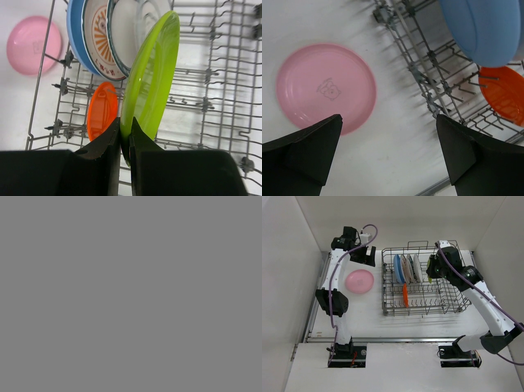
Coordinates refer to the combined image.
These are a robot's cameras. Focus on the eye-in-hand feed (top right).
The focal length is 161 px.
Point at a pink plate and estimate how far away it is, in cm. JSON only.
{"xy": [325, 87], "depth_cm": 34.8}
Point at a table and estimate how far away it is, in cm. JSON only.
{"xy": [389, 118], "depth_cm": 39.4}
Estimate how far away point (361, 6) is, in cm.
32.4
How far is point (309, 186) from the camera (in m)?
0.095
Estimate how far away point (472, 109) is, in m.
0.433
